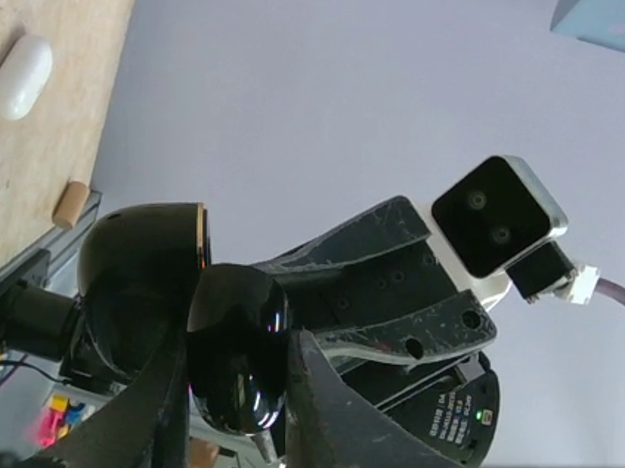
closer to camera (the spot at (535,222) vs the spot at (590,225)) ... The spot at (535,222)
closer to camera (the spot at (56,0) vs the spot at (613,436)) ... The spot at (56,0)
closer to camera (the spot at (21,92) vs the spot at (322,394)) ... The spot at (322,394)
